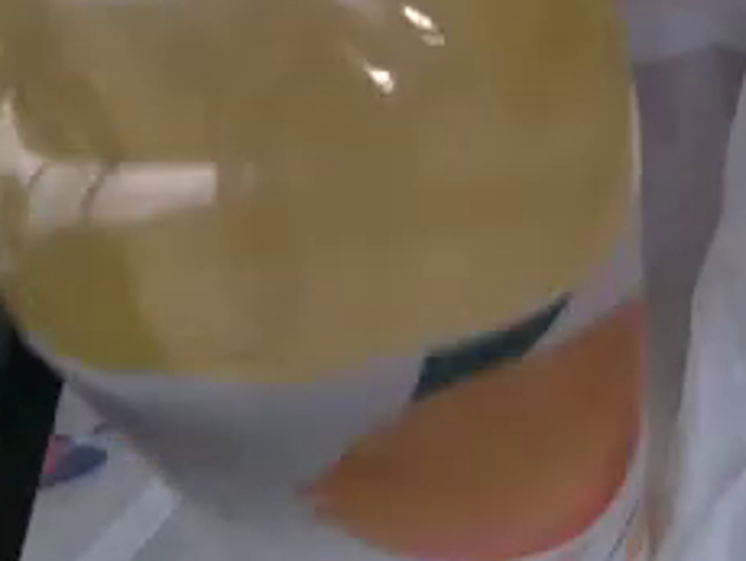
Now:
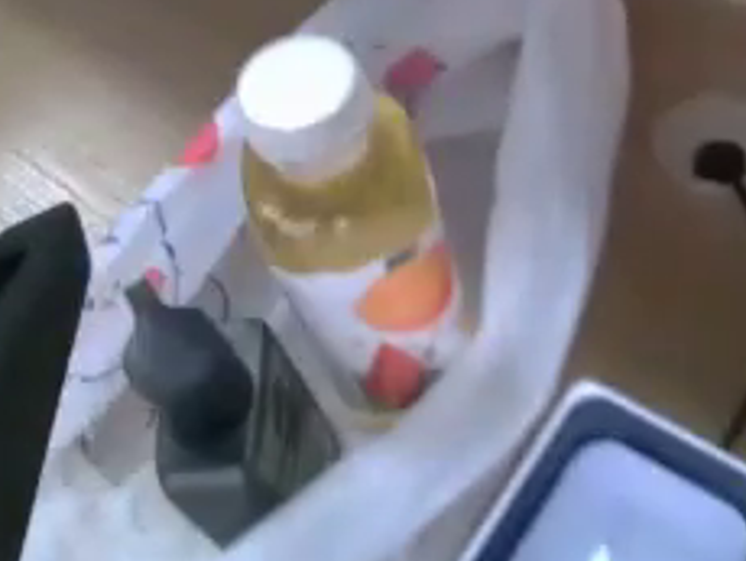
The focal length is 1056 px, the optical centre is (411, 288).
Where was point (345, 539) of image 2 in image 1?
out of view
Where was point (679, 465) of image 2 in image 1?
out of view
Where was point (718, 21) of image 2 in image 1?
out of view
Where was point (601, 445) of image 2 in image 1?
out of view
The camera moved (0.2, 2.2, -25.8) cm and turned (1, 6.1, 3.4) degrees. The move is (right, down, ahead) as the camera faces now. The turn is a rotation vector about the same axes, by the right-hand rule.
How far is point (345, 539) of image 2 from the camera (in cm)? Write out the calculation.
Same point in image 1: out of view, so can't triangulate
Estimated depth ≈ 36.8 cm
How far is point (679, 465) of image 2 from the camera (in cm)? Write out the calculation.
Same point in image 1: out of view, so can't triangulate
Estimated depth ≈ 36.9 cm
